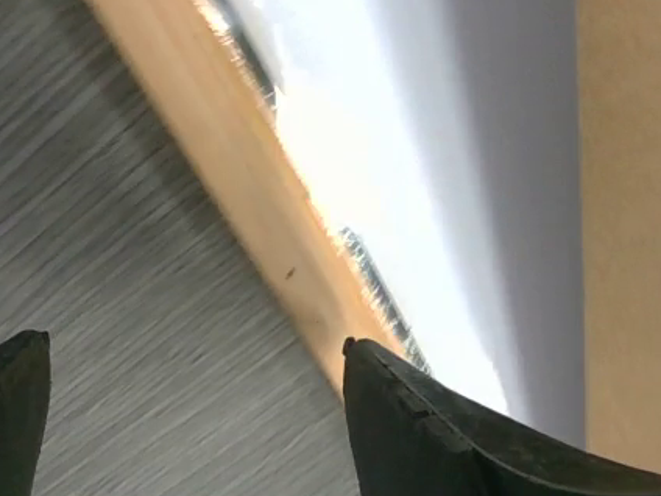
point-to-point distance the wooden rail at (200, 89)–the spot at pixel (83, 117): 1 inch
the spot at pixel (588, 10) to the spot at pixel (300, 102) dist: 3 inches
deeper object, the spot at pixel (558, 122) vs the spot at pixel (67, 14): The spot at pixel (558, 122)
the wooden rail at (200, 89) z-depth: 6 inches
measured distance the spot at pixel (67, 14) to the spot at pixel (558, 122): 5 inches
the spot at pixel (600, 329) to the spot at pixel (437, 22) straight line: 4 inches
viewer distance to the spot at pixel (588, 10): 6 inches
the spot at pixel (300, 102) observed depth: 6 inches
